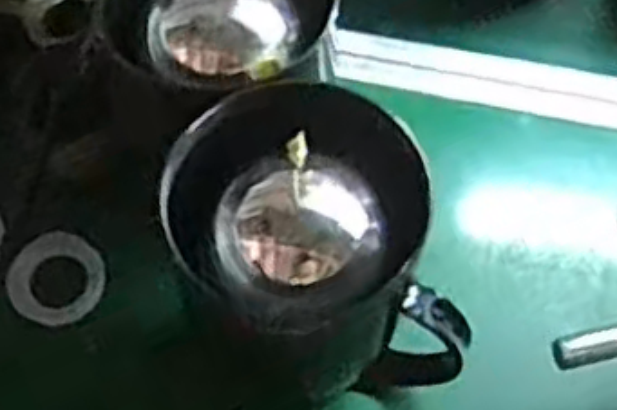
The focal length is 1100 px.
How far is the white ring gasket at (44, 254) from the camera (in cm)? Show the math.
Opposite edges: (5, 278), (106, 278)
Real size ~ 6.4 cm
Size in pixels = 106 - 5 = 101 px
Distance = focal length * real size / size in pixels = 1100 * 6.4 / 101 = 69.7 cm
